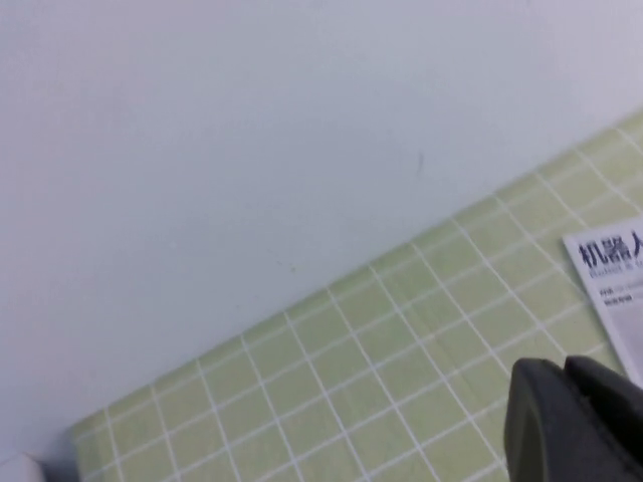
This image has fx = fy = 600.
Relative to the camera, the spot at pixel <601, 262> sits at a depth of 21.4 inches.
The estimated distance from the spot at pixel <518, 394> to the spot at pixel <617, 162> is 22.4 inches.
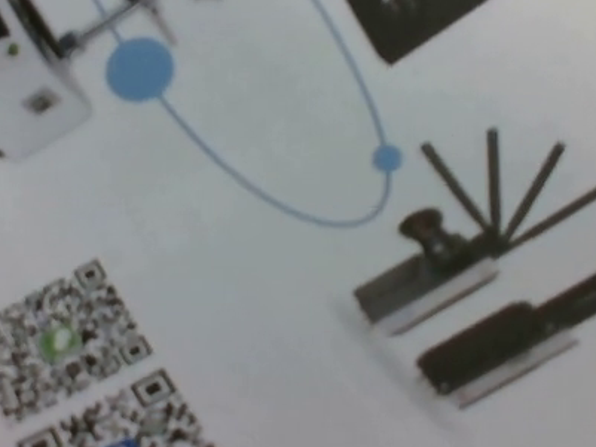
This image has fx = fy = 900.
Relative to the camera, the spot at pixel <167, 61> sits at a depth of 5.6 inches.
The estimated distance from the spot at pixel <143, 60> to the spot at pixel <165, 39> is 0.2 inches.
